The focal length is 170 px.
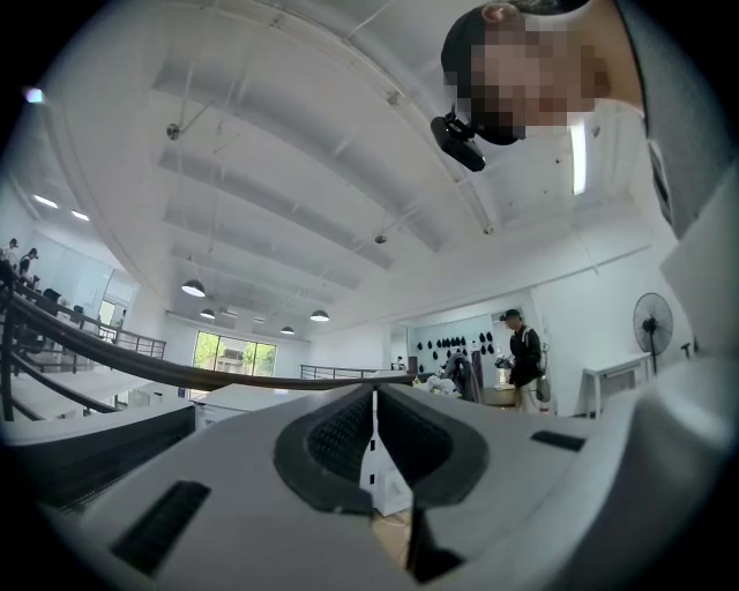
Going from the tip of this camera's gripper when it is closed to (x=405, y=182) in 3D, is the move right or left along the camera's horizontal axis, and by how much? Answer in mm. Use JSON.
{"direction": "right", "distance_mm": 520}

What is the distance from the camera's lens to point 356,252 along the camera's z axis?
12.288 ft

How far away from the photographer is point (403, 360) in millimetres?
5179

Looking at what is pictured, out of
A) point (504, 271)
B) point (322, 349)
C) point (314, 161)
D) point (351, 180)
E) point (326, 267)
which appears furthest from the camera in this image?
point (322, 349)

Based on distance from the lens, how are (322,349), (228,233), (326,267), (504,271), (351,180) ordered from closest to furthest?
(351,180), (504,271), (228,233), (326,267), (322,349)

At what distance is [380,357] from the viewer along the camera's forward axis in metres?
4.424

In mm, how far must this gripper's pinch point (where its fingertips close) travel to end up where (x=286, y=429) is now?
70

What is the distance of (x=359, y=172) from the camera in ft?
7.391

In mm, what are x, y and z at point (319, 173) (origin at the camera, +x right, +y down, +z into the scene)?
(-783, -1846, 2250)

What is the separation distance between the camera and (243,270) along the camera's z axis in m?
4.279

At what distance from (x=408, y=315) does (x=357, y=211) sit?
2.416 m

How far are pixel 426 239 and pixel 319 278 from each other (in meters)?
3.095

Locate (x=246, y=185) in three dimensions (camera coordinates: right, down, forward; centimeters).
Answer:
(-212.9, -189.6, 229.8)

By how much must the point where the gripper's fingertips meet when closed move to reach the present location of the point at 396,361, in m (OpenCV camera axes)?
(0.780, 2.004, 5.090)

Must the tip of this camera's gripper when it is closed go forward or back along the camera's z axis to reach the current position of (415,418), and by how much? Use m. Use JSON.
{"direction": "back", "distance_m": 0.042}

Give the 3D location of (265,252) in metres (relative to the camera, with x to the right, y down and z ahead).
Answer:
(-2.547, -1.053, 3.736)

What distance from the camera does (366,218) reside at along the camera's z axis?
3112mm

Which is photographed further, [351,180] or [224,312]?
[224,312]

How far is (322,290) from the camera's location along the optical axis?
5509 millimetres

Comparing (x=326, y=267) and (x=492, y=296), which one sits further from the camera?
(x=326, y=267)

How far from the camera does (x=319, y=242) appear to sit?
3.682 metres

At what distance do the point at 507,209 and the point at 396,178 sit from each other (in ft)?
6.590

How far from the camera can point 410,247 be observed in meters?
3.792

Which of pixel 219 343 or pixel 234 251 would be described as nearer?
pixel 234 251

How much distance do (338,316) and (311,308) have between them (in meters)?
1.333

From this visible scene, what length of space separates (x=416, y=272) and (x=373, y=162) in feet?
8.185

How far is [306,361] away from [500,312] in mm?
6312
